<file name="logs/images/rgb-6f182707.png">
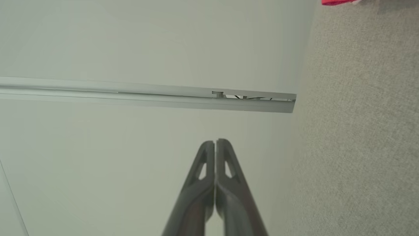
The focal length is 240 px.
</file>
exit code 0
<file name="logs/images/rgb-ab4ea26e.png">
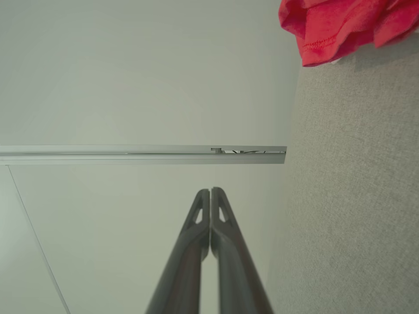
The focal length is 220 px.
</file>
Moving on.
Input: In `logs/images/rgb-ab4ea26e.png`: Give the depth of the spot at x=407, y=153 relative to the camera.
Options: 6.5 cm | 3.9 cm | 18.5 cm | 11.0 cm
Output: 18.5 cm
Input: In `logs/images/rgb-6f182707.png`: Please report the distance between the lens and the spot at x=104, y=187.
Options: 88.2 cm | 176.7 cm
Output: 88.2 cm
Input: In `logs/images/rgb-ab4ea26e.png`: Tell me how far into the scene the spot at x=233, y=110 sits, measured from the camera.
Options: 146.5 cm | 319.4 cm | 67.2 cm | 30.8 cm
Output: 67.2 cm
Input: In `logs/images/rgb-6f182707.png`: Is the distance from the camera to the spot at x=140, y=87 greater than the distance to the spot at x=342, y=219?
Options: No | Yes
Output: Yes
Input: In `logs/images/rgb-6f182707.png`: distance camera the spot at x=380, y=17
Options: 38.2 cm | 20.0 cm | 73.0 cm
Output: 20.0 cm
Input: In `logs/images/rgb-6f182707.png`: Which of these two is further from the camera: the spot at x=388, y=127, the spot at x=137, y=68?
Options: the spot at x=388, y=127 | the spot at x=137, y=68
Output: the spot at x=137, y=68
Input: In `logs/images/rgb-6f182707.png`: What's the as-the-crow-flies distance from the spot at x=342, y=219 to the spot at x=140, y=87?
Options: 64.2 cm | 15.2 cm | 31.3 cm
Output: 64.2 cm
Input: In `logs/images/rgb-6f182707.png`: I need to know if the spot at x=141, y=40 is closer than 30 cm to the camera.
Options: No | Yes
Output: No
